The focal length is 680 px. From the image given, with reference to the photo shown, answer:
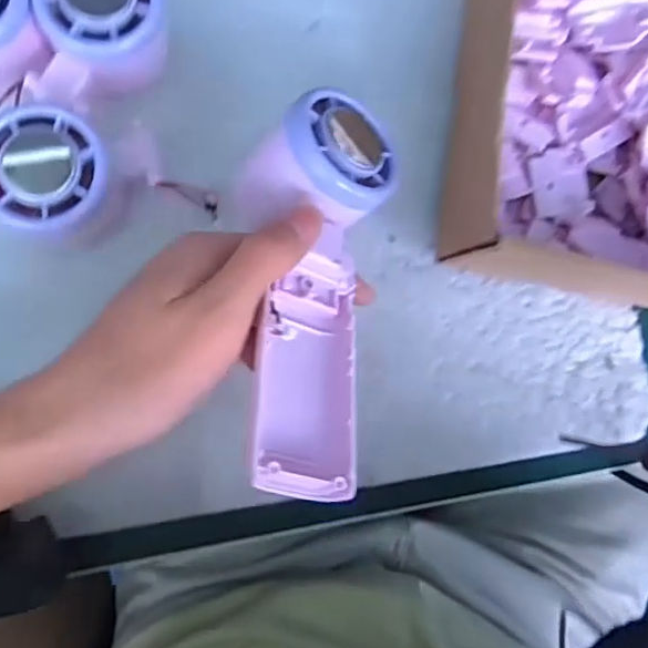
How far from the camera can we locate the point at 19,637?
49.7 centimetres

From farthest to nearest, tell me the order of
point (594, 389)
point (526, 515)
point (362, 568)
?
point (526, 515) > point (362, 568) > point (594, 389)

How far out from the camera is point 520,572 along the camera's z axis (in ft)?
1.676

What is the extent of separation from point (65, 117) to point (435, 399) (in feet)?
0.724

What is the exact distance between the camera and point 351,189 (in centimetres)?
27.6

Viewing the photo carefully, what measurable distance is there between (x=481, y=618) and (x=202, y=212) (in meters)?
0.350

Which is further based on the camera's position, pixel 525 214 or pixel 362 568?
pixel 362 568

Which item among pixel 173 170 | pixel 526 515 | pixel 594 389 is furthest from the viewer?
pixel 526 515

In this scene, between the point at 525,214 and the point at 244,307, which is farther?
the point at 525,214

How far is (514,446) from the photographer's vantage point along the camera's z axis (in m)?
0.354

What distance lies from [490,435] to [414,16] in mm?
229

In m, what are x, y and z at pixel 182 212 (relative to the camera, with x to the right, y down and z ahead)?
(-0.070, -0.056, 0.332)

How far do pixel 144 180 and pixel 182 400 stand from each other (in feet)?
0.399

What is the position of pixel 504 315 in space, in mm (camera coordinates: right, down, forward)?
(94, -5, 356)

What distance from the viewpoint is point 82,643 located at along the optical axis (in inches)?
21.23

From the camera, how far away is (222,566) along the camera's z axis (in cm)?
49.0

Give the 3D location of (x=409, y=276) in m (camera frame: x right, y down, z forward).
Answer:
(0.044, -0.025, 0.348)

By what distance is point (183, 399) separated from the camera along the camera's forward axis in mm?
237

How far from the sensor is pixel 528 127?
337mm

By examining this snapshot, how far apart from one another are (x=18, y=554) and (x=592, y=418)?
28.2 cm

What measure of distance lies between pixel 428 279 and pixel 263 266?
0.426 ft

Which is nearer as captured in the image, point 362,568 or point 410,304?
point 410,304

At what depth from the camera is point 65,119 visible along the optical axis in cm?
27.8
